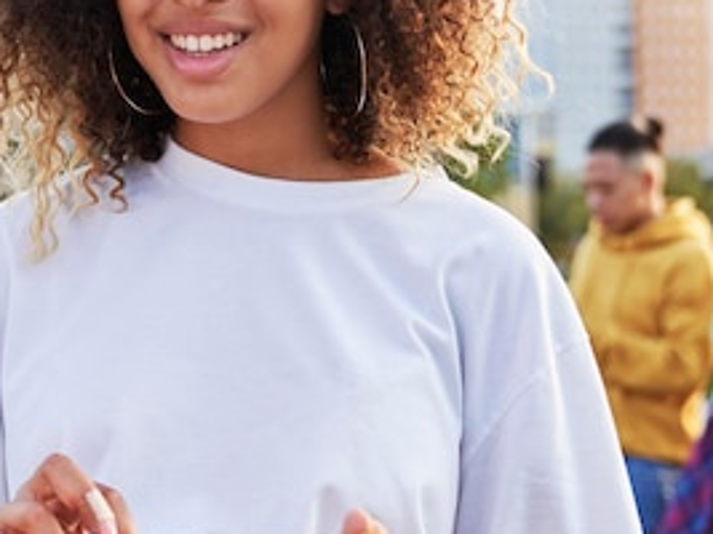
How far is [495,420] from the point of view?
5.48 feet

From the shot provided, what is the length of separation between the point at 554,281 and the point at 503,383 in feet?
0.43

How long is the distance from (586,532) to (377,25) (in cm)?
57

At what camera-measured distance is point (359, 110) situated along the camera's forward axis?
72.1 inches

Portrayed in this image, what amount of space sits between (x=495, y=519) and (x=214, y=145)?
0.47m

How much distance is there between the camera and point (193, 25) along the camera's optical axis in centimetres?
174

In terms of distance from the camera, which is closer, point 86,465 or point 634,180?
point 86,465

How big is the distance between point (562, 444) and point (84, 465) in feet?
1.48

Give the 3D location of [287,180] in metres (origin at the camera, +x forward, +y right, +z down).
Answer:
(1.76, -0.07, -0.09)

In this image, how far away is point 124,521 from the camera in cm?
143

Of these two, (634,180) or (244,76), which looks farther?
(634,180)

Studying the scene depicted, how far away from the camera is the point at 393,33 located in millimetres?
1856

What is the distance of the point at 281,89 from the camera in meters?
1.81

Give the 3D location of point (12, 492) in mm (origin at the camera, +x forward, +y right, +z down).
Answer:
(1692, -339, 222)

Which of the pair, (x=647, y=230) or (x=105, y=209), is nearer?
(x=105, y=209)

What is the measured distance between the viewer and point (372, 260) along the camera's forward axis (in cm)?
169

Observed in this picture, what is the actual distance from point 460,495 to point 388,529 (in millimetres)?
119

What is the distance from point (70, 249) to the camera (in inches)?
68.3

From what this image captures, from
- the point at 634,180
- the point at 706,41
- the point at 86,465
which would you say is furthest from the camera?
the point at 706,41

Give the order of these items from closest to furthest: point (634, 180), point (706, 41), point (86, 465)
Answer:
point (86, 465) → point (634, 180) → point (706, 41)

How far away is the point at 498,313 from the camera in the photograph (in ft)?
5.53

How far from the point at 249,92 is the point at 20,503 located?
19.3 inches

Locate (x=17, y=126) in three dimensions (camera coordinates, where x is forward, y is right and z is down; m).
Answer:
(1.93, -0.38, -0.16)
